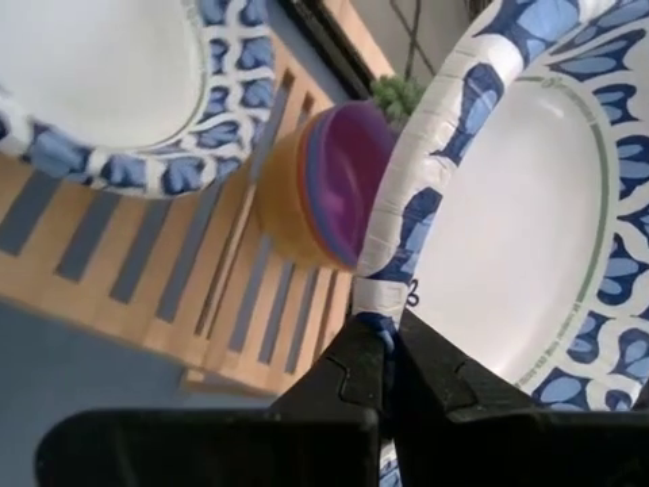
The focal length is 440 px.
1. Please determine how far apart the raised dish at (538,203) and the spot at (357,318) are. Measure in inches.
4 in
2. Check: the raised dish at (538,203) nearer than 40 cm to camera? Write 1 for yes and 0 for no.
1
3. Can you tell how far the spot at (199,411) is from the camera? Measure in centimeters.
4 cm
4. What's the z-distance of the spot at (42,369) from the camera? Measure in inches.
14 in
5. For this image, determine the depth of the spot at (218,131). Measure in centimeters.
24 cm
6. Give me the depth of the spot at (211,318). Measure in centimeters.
26 cm
